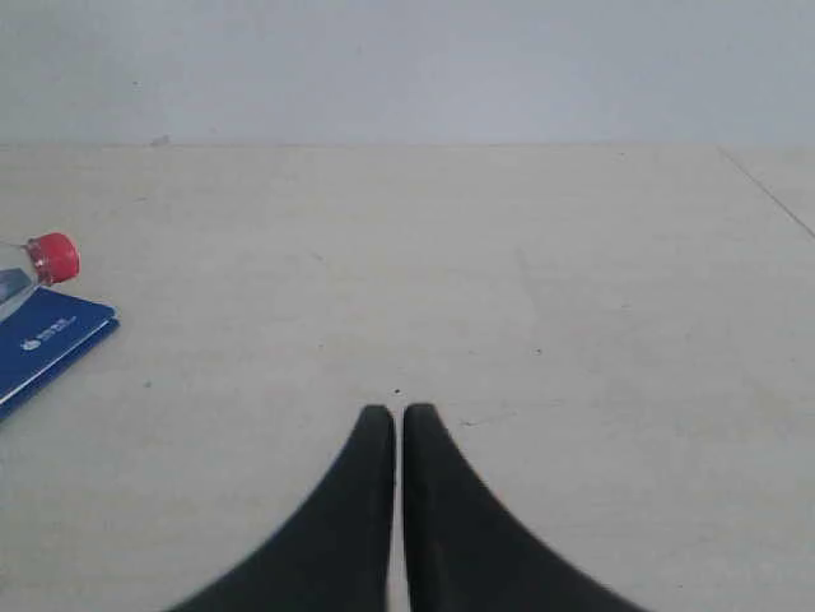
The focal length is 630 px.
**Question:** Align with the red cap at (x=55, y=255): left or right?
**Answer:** left

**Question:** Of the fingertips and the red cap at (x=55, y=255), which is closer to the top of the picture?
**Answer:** the red cap at (x=55, y=255)

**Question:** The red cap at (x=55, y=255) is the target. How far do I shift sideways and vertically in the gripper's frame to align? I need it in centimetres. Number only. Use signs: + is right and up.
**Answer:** -22.5, -5.7

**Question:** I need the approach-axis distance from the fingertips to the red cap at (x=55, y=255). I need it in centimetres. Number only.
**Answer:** 29.4

